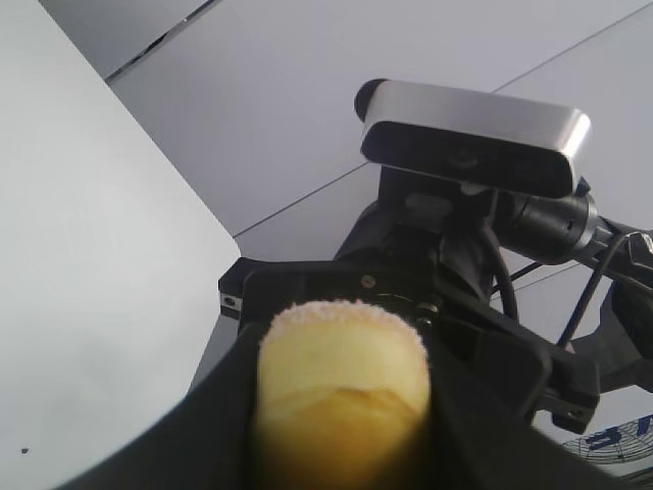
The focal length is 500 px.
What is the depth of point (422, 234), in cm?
20.2
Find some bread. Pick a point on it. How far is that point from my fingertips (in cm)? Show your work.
Where the fingertips would meet: pixel (336, 360), depth ≈ 12.0 cm
Bread: pixel (343, 395), depth ≈ 7.8 cm
Forward = object depth - fingertip depth = 7.8 - 12.0 = -4.2 cm
Right of the fingertips ≈ 0.0 cm
Down from the fingertips ≈ -0.6 cm
Distance = √(forward² + right² + down²) = √((-4.2)² + 0.0² + (-0.6)²) = 4.2 cm
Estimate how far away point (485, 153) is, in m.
0.179
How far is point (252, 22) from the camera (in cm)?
74.8
